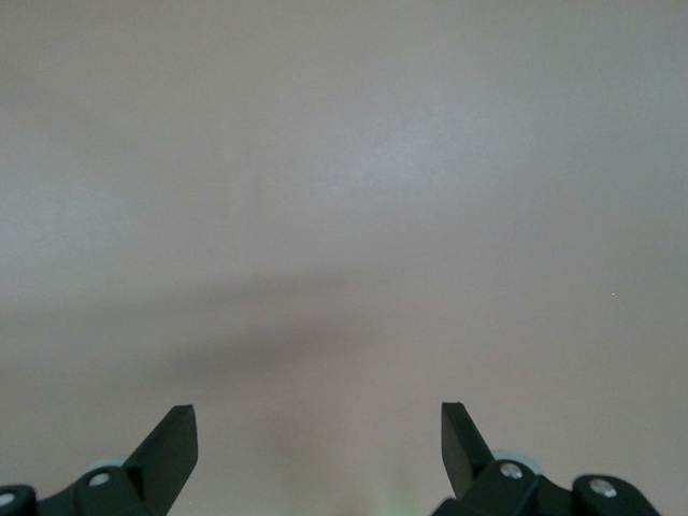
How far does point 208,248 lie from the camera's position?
0.658m

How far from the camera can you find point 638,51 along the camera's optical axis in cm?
62.4

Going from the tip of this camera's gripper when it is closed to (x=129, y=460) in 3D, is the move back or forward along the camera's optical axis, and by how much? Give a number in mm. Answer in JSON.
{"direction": "back", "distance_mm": 42}

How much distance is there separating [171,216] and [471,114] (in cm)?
49.3

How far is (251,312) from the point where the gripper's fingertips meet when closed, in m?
0.526

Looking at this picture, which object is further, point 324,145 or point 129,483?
point 324,145

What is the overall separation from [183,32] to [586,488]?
0.729 metres

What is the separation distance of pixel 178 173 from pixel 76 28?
264mm

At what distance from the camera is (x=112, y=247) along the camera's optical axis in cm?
65.5

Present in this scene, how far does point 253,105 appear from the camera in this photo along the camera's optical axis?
63.7cm

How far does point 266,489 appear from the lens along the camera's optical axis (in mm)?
698

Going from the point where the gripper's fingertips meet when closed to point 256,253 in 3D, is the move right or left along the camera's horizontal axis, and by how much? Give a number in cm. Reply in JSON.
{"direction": "left", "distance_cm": 13.2}

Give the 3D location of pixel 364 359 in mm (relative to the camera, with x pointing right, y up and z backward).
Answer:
(30, -163, -681)

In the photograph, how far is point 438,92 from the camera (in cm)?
63.3

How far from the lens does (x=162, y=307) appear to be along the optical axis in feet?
2.179

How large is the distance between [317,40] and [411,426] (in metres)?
0.629

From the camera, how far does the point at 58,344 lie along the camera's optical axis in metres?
0.669

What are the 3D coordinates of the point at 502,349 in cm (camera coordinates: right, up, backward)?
(25.2, -14.6, -67.1)

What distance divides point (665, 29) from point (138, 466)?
839 millimetres

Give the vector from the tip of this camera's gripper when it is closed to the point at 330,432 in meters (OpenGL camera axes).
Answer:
(-0.016, -0.230, -0.530)

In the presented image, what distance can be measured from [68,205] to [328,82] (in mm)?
450

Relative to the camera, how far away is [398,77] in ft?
2.071

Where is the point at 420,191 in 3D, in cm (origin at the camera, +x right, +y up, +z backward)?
(11.6, 10.6, -65.0)

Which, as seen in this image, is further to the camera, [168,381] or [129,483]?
[168,381]
